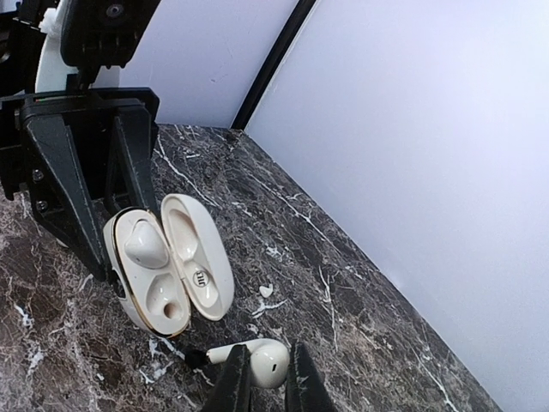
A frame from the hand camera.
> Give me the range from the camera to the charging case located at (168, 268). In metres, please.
0.110 metres.
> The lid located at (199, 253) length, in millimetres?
51 millimetres.
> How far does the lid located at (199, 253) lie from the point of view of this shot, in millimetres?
109 millimetres.
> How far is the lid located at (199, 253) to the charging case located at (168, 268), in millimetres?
15 millimetres.
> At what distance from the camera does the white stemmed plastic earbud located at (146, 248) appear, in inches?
3.9 inches.
